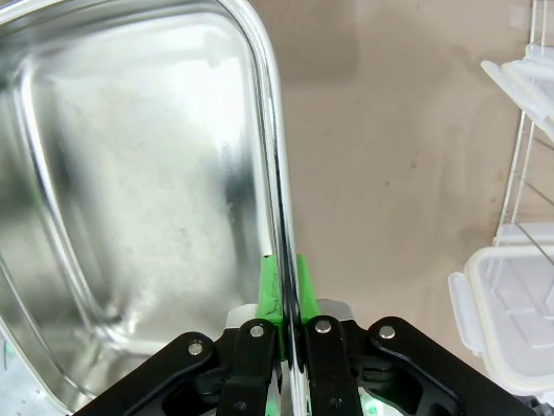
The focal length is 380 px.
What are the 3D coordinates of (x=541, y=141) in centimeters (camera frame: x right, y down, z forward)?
(22.2, -5.5, 26.3)

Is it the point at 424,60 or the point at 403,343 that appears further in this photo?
the point at 424,60

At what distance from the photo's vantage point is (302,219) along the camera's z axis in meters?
0.325

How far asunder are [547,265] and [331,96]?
0.781ft

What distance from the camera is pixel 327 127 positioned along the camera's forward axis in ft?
0.940

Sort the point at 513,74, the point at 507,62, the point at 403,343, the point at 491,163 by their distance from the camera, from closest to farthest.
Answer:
1. the point at 403,343
2. the point at 513,74
3. the point at 507,62
4. the point at 491,163

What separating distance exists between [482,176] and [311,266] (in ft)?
0.561

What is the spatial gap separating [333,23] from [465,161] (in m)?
0.152

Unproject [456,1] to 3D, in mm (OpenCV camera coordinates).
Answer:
(130, -151, 229)

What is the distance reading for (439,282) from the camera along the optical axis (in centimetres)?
33.8

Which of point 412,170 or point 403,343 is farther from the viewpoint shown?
point 412,170

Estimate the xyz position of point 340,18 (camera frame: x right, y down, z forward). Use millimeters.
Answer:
(45, -136, 248)

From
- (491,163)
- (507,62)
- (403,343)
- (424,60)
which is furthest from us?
(491,163)

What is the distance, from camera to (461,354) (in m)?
0.381

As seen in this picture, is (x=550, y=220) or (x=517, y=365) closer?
(x=517, y=365)

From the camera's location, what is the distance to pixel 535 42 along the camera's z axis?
0.751 ft

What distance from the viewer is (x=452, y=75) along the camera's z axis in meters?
0.255

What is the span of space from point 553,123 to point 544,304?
17.4 cm

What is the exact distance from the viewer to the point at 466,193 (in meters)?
0.295

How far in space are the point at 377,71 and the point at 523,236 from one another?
195 mm

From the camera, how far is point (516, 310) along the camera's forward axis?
0.243 meters

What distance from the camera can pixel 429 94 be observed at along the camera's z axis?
0.264 m

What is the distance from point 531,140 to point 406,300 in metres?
0.190
